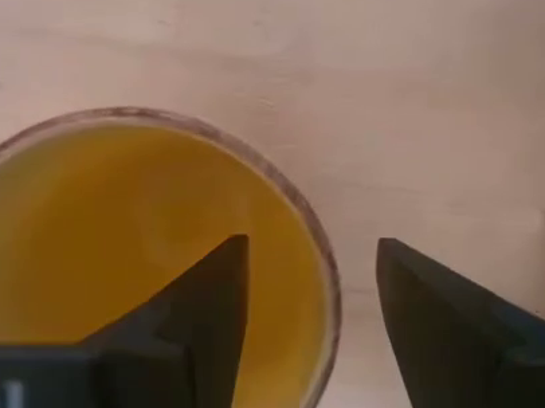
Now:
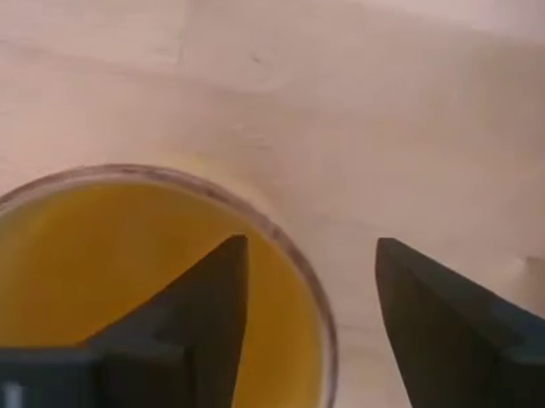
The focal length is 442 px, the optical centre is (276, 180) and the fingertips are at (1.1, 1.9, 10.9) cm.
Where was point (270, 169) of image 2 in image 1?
[276, 133]
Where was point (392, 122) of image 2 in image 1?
[398, 79]
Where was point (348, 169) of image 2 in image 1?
[355, 129]
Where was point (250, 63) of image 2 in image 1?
[250, 28]
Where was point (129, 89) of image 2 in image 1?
[130, 61]
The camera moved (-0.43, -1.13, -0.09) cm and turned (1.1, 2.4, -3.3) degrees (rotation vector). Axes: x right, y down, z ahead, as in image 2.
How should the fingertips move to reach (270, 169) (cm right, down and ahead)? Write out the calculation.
In image 1: (276, 133)
Lens distortion: small
With the camera's turn undone = (276, 133) rotated by (-1.1, -2.4, 3.3) degrees = (260, 141)
Parallax in y = 141 - 169 = -28 px
Pixels from centre = 141 - 180 = -39 px
Depth = (focal length · move down - pixels from centre · move ahead) / parallax = (442 · (-1.13) - (-39) · (-0.09)) / (-28) = (-499.46 - 3.51) / (-28) = -502.97 / (-28) = 18.0 cm
Right of the camera = (x - centre x) · depth / focal length = (270 - 276) · 18.0 / 442 = -0.2 cm
Down from the camera = (y - centre y) · depth / focal length = (169 - 180) · 18.0 / 442 = -0.4 cm
From the fingertips = (right, down, depth) - fingertips = (-0.2, -0.4, 18.0) - (1.1, 1.9, 10.9) = (-1.3, -2.3, 7.1) cm
Would the fingertips close on that exact spot? no
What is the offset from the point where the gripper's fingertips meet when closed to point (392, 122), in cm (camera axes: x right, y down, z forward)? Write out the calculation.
In image 1: (398, 79)
Lens distortion: small
With the camera's turn undone = (398, 79) rotated by (-1.1, -2.4, 3.3) degrees = (383, 95)
Parallax in y = 95 - 122 = -27 px
Pixels from centre = 95 - 180 = -85 px
Depth = (focal length · move down - pixels from centre · move ahead) / parallax = (442 · (-1.13) - (-85) · (-0.09)) / (-27) = (-499.46 - 7.65) / (-27) = -507.11 / (-27) = 18.8 cm
Right of the camera = (x - centre x) · depth / focal length = (392 - 276) · 18.8 / 442 = 4.9 cm
Down from the camera = (y - centre y) · depth / focal length = (122 - 180) · 18.8 / 442 = -2.5 cm
From the fingertips = (right, down, depth) - fingertips = (4.9, -2.5, 18.8) - (1.1, 1.9, 10.9) = (3.8, -4.4, 7.9) cm
Would the fingertips close on that exact spot? no
